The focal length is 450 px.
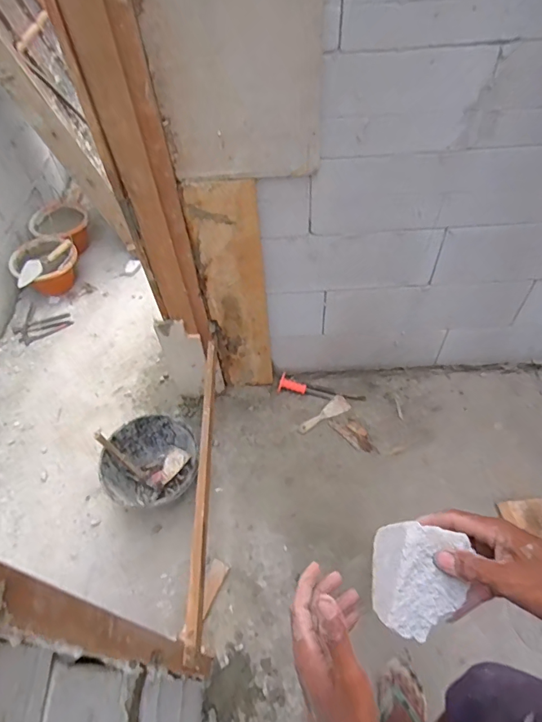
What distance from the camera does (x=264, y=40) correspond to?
78.2cm

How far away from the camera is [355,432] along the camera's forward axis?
59.20 inches

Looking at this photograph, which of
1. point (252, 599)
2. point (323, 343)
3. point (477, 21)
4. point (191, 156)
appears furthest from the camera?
point (323, 343)

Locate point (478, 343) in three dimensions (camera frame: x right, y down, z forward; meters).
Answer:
(0.717, -0.061, 1.546)

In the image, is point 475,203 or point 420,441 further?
point 420,441

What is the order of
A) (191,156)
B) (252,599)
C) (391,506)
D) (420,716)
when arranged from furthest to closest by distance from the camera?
(391,506)
(252,599)
(420,716)
(191,156)

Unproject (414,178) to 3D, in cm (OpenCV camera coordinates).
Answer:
(33.6, -42.5, 104.1)

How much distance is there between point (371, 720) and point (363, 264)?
105.4 centimetres

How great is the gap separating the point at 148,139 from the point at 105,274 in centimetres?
123.7

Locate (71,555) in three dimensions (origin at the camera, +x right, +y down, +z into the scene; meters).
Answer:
(-0.581, 0.565, 1.299)

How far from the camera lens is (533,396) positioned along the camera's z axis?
1577 mm

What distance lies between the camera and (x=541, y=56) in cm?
81.5

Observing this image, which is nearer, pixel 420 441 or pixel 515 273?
pixel 515 273

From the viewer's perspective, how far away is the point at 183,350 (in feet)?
4.515

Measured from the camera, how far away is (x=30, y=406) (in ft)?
5.266

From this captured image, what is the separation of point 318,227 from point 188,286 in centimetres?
37.4

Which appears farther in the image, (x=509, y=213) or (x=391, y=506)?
(x=391, y=506)

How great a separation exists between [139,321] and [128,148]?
0.999 metres

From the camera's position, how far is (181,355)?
1381mm

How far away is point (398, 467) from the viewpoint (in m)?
1.432

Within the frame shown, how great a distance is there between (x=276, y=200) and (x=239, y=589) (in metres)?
1.025

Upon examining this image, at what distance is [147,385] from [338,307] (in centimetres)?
76.6

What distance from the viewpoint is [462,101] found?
0.889 m
